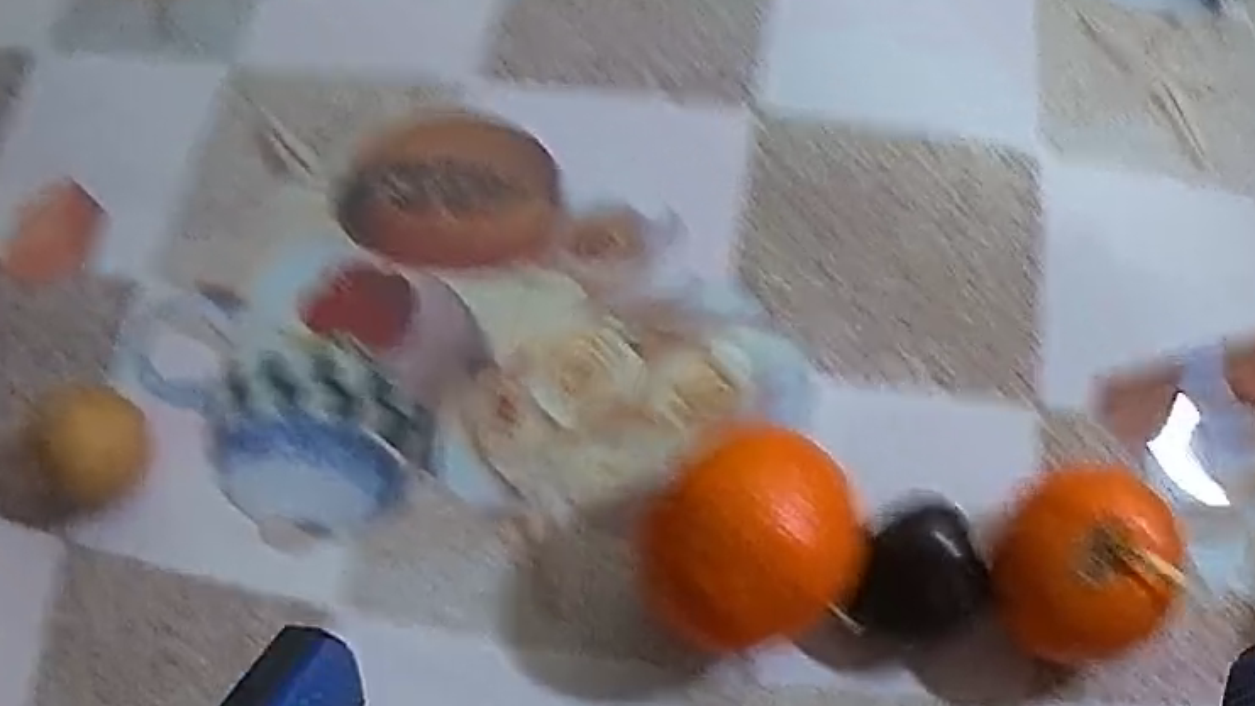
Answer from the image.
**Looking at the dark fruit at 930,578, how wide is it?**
2.7 centimeters

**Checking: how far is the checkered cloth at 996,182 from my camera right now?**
23.6 centimeters

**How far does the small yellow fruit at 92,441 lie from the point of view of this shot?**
17.1 centimeters

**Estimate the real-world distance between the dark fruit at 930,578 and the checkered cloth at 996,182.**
9.9 centimeters

